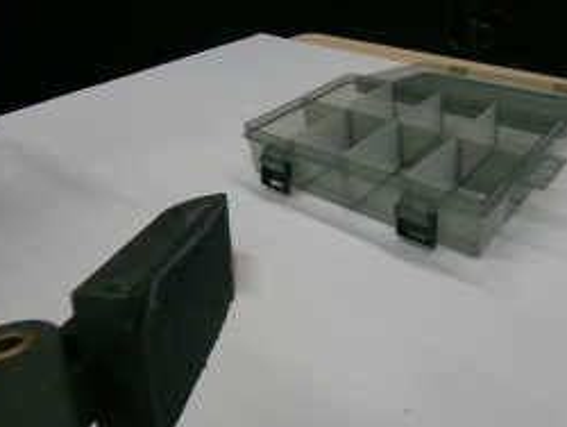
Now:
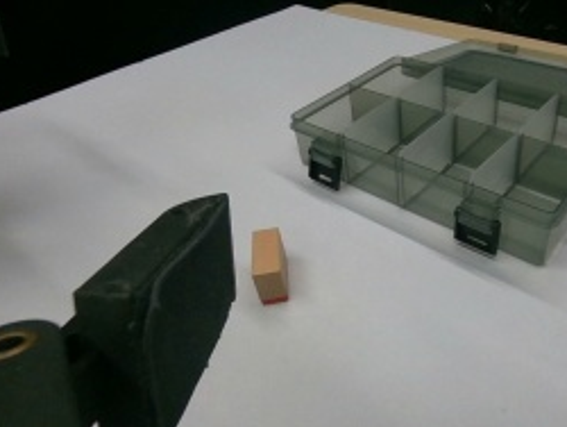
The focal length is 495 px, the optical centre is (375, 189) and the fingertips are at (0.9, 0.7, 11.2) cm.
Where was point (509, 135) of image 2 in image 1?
[448, 138]
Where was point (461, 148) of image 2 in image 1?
[408, 156]
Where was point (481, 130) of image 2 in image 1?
[429, 140]
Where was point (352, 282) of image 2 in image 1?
[297, 276]
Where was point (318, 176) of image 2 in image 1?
[269, 181]
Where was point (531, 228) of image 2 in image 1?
[465, 220]
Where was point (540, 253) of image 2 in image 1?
[475, 244]
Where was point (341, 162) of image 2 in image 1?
[291, 167]
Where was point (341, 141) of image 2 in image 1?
[291, 147]
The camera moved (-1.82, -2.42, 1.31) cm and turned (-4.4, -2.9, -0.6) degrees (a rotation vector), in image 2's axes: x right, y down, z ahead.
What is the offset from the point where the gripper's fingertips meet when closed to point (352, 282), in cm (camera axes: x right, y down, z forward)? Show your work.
Same point in image 1: (297, 276)
Lens distortion: small
Corrected for the turn = (297, 276) rotated by (4.4, 2.9, 0.6) degrees = (322, 236)
Parallax in y = 236 - 282 = -46 px
Pixels from centre = 236 - 189 = 47 px
Depth = (focal length × move down - pixels from centre × move ahead) / parallax = (495 × (-2.42) - 47 × 1.31) / (-46) = (-1197.9 - 61.57) / (-46) = -1259.47 / (-46) = 27.4 cm
Right of the camera = (x - centre x) × depth / focal length = (352 - 375) × 27.4 / 495 = -1.3 cm
Down from the camera = (y - centre y) × depth / focal length = (282 - 189) × 27.4 / 495 = 5.1 cm
Offset = (right, down, depth) - fingertips = (-1.3, 5.1, 27.4) - (0.9, 0.7, 11.2) = (-2.2, 4.4, 16.2) cm
Between the fingers? no
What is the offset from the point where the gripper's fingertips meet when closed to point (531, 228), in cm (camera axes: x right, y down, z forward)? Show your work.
Same point in image 1: (465, 220)
Lens distortion: small
Corrected for the turn = (465, 220) rotated by (4.4, 2.9, 0.6) degrees = (491, 183)
Parallax in y = 183 - 228 = -45 px
Pixels from centre = 183 - 189 = -6 px
Depth = (focal length × move down - pixels from centre × move ahead) / parallax = (495 × (-2.42) - (-6) × 1.31) / (-45) = (-1197.9 - (-7.86)) / (-45) = -1190.04 / (-45) = 26.4 cm
Right of the camera = (x - centre x) × depth / focal length = (531 - 375) × 26.4 / 495 = 8.3 cm
Down from the camera = (y - centre y) × depth / focal length = (228 - 189) × 26.4 / 495 = 2.1 cm
Offset = (right, down, depth) - fingertips = (8.3, 2.1, 26.4) - (0.9, 0.7, 11.2) = (7.4, 1.4, 15.2) cm
Between the fingers? no
